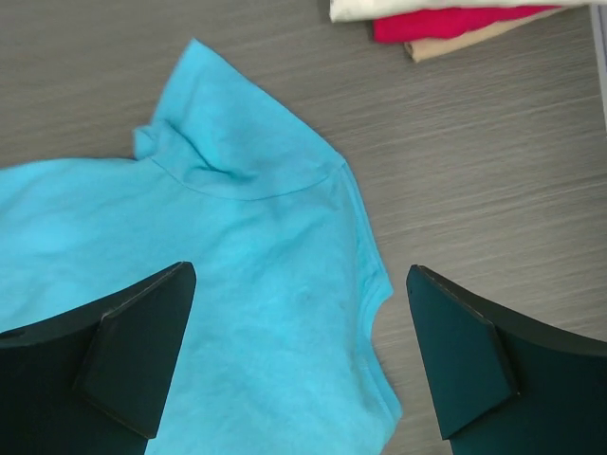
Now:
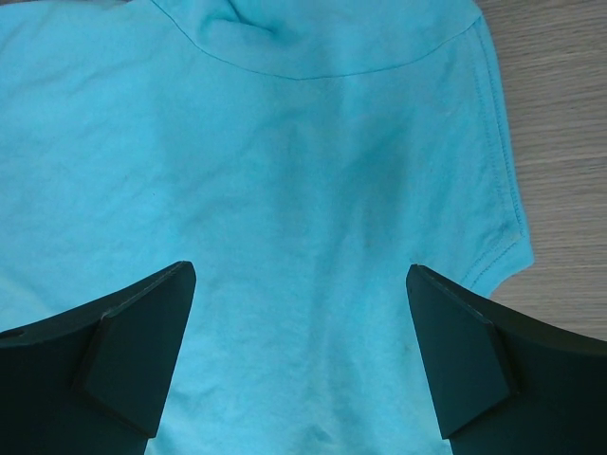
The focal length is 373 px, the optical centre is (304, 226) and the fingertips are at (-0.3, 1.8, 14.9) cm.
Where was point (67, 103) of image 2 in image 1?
[78, 225]
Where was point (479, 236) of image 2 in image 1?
[362, 281]
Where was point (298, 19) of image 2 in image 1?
[247, 166]
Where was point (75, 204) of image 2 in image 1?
[76, 299]
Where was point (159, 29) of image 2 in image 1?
[156, 175]
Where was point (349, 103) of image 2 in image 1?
[281, 212]
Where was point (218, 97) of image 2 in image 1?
[197, 215]
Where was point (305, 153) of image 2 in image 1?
[256, 244]
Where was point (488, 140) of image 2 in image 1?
[359, 226]
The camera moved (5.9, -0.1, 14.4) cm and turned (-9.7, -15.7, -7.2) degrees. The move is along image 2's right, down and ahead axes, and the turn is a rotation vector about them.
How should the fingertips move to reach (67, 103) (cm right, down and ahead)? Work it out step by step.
Same point in image 1: (78, 225)
Lens distortion: small
With the camera's turn undone = (78, 225) rotated by (9.7, 15.7, 7.2) degrees = (203, 145)
Parallax in x = 203 − 67 = 136 px
Pixels from centre = 203 − 304 = -101 px
Depth = (focal length × move right − pixels from centre × move ahead) ÷ parallax = (373 × 5.9 − (-101) × 14.4) ÷ 136 = (2200.7 − (-1454.4)) ÷ 136 = 3655.1 ÷ 136 = 26.9 cm
Right of the camera ≈ -17.4 cm
Down from the camera ≈ -9.0 cm
From the fingertips = (right, down, depth) − fingertips = (-17.4, -9.0, 26.9) − (-0.3, 1.8, 14.9) = (-17.1, -10.8, 12.0) cm
Between the fingers? no
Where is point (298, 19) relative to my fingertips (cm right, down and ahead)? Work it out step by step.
Same point in image 1: (247, 166)
Lens distortion: small
With the camera's turn undone = (247, 166) rotated by (9.7, 15.7, 7.2) degrees = (362, 98)
Parallax in y = 98 − 19 = 79 px
Pixels from centre = 98 − 226 = -128 px
Depth = (focal length × move down − pixels from centre × move ahead) ÷ parallax = (373 × (-0.1) − (-128) × 14.4) ÷ 79 = (-37.3 − (-1843.2)) ÷ 79 = 1805.9 ÷ 79 = 22.9 cm
Right of the camera ≈ -0.4 cm
Down from the camera ≈ -12.9 cm
From the fingertips = (right, down, depth) − fingertips = (-0.4, -12.9, 22.9) − (-0.3, 1.8, 14.9) = (-0.1, -14.7, 8.0) cm
Between the fingers? no
